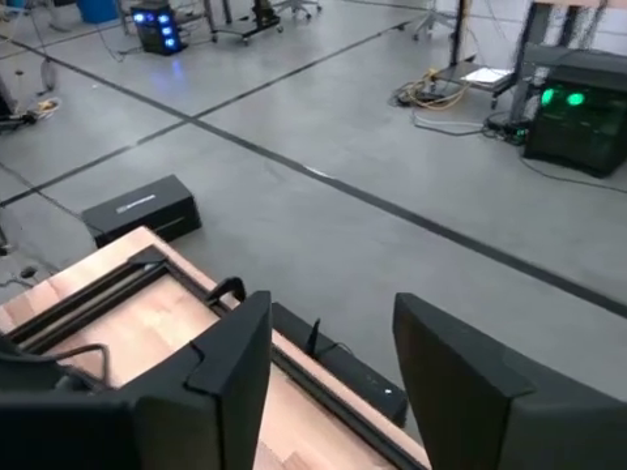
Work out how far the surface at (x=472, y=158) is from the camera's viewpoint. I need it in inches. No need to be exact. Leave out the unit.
107

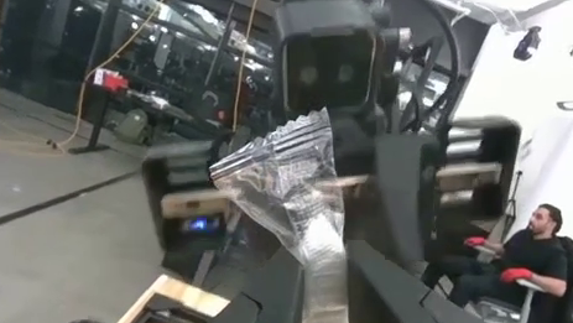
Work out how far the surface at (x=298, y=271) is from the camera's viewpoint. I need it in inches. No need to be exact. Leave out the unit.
3

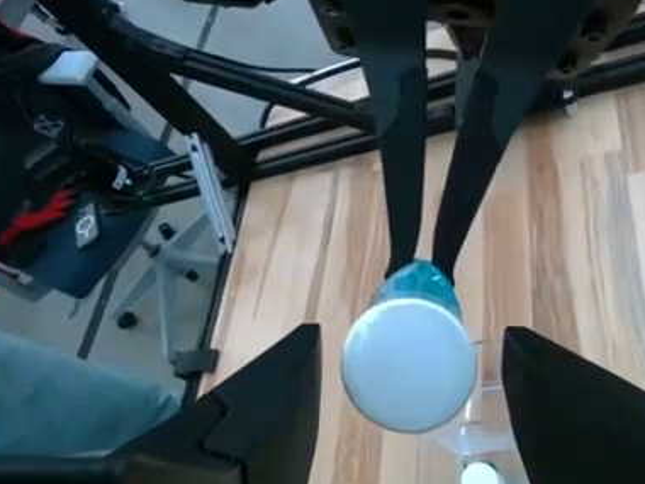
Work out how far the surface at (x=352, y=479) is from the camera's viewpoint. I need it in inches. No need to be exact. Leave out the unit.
18

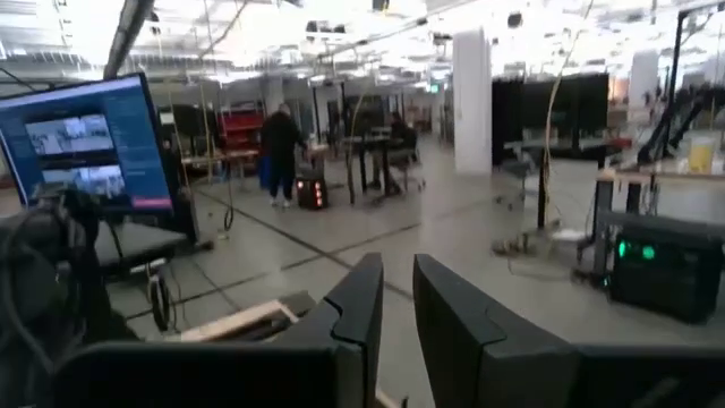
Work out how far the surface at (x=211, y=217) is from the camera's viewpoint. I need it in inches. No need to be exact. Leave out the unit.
210

